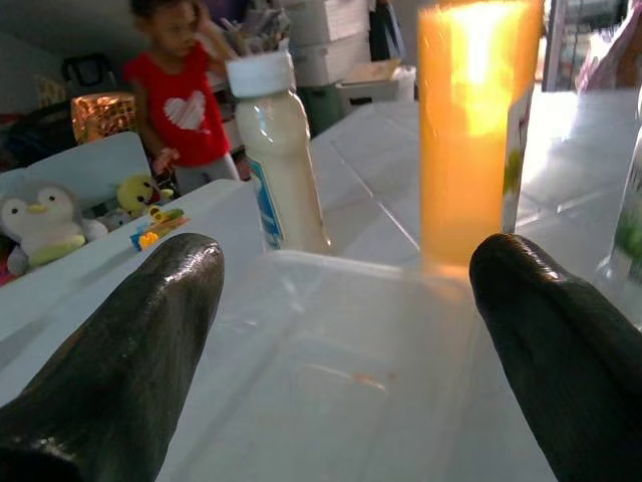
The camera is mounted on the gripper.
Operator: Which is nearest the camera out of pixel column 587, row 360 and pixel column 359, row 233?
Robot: Pixel column 587, row 360, by the look of it.
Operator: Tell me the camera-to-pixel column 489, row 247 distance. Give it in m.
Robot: Looks like 0.094 meters.
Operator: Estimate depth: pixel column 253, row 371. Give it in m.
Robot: I'd say 0.201 meters.
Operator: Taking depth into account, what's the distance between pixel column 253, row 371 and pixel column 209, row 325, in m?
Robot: roughly 0.117 meters
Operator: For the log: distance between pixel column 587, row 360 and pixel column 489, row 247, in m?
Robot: It comes to 0.036 meters.
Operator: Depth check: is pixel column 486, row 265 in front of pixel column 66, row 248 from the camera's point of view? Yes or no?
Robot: yes
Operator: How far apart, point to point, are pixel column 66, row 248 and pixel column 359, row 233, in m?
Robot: Straight line: 0.944 meters.
